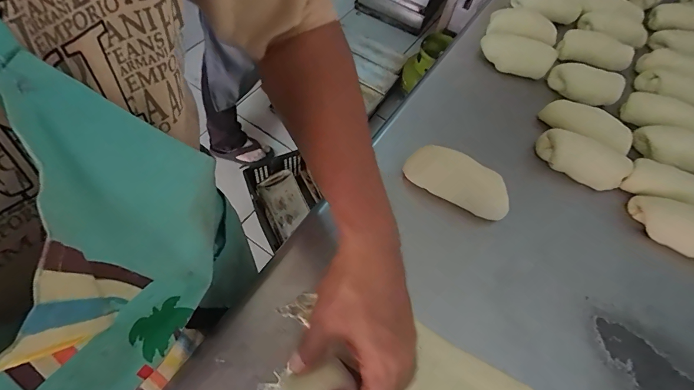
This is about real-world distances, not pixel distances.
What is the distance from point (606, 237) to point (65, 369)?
1.788 ft

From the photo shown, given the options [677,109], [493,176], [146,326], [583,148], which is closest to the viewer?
[146,326]

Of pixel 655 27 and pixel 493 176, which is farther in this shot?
pixel 655 27

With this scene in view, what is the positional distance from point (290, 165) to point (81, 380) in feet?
3.928

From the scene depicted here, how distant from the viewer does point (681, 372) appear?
1.264ft

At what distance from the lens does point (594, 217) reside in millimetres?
470

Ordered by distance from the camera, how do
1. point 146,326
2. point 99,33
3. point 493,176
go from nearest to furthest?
point 99,33
point 146,326
point 493,176

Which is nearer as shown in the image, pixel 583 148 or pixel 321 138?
pixel 321 138

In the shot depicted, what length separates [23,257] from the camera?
0.667 feet

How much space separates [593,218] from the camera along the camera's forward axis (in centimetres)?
46.9

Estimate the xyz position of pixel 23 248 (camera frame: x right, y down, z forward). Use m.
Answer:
(-0.176, 0.029, 0.201)

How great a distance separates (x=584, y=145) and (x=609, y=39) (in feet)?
0.819

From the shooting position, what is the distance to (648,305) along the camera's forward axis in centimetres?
41.8

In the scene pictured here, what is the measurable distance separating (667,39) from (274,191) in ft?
3.688

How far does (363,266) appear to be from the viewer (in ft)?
0.868

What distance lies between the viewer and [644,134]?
0.525 meters

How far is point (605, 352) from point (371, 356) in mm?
291

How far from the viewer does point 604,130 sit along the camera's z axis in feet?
1.635

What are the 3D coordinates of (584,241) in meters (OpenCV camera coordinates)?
(0.286, 0.056, 0.446)

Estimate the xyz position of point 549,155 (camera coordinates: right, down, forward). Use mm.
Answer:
(271, -53, 496)

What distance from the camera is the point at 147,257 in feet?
0.782

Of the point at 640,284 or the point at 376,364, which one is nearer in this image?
the point at 376,364

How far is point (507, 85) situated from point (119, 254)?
22.36 inches
